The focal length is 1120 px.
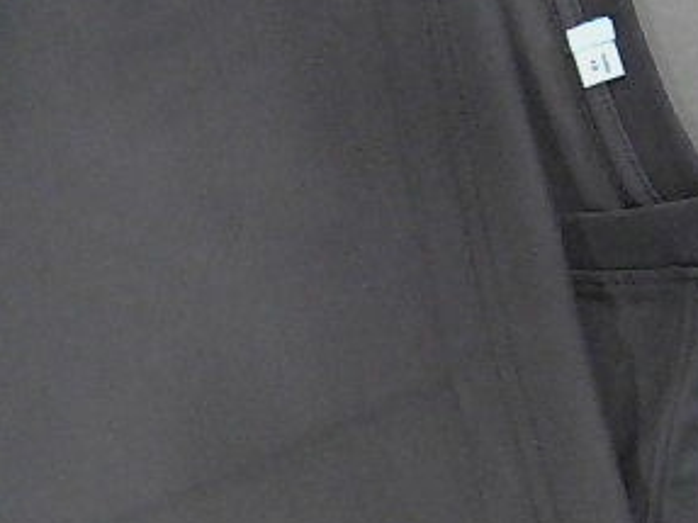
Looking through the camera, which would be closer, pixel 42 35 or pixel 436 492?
pixel 436 492

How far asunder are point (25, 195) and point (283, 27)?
0.386ft

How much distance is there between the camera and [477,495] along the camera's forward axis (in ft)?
1.063

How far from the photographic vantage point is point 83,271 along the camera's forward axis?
40.0cm

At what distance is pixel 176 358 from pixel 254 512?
5.8 cm

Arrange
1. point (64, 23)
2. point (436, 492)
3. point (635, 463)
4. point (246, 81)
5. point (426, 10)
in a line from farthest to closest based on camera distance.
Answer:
point (64, 23), point (246, 81), point (426, 10), point (436, 492), point (635, 463)

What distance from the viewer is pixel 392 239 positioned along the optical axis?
348mm

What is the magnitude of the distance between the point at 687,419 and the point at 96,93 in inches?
9.28

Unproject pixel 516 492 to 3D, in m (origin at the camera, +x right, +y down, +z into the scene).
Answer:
(0.048, 0.066, 0.319)

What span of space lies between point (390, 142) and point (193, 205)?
0.074m

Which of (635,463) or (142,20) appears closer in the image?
(635,463)

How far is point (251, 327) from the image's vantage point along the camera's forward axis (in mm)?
366

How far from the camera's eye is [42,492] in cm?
39.4

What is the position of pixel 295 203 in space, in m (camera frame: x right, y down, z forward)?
(-0.017, -0.019, 0.365)

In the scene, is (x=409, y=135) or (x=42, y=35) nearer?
(x=409, y=135)

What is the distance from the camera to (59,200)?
410mm

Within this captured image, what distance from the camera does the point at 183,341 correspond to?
0.377 m

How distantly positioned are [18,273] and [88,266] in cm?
3.3

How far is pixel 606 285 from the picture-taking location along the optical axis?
0.317m

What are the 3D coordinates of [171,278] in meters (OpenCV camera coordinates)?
(-0.060, 0.006, 0.382)

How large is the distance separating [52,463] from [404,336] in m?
0.140

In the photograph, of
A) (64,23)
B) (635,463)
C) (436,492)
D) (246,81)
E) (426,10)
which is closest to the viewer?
(635,463)

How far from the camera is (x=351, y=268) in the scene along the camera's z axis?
1.157 ft
